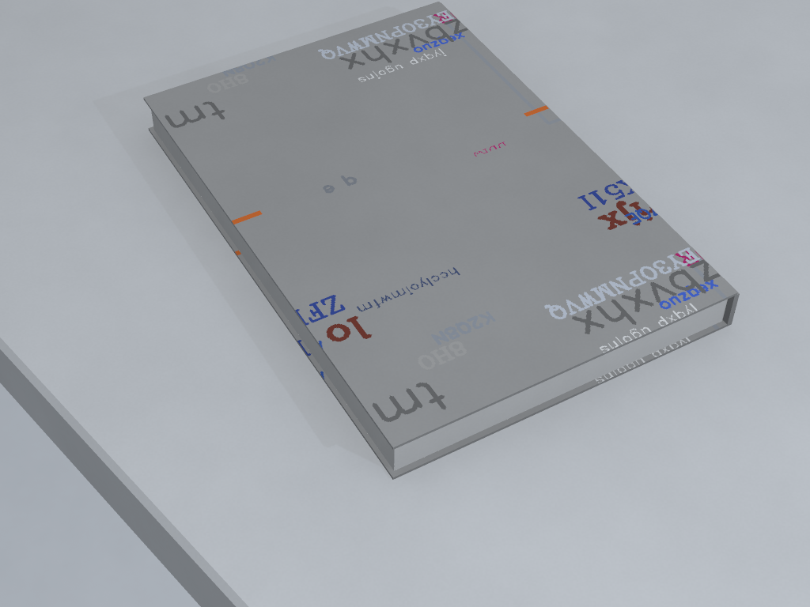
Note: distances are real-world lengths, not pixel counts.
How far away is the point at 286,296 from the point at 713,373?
0.446 ft

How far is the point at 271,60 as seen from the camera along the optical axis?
521mm

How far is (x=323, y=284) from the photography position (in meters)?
0.44

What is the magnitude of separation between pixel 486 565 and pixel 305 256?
12.1cm

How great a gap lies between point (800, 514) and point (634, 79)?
20.6cm

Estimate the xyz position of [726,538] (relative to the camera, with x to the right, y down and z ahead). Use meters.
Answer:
(0.091, 0.067, 0.393)

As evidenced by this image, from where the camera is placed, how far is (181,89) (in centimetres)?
50.8

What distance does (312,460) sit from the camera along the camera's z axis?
41.1cm

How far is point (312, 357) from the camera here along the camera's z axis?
43.8cm

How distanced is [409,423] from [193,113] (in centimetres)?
16.2

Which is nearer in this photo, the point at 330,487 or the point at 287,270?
the point at 330,487

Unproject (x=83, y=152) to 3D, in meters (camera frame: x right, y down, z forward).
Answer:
(-0.117, -0.055, 0.507)

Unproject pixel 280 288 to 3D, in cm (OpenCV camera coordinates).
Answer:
(-3.9, -0.5, 43.9)

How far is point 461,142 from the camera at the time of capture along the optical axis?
1.604ft

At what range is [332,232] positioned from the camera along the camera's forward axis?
45.7 cm

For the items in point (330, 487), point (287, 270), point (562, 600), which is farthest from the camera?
point (287, 270)

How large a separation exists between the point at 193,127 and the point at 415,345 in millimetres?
130

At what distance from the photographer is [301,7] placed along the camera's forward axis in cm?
57.2

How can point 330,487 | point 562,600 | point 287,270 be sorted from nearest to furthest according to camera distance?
point 562,600
point 330,487
point 287,270

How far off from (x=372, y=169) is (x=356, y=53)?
0.221ft

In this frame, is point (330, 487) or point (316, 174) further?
point (316, 174)

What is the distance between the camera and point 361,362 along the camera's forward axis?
418mm

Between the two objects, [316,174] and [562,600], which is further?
[316,174]
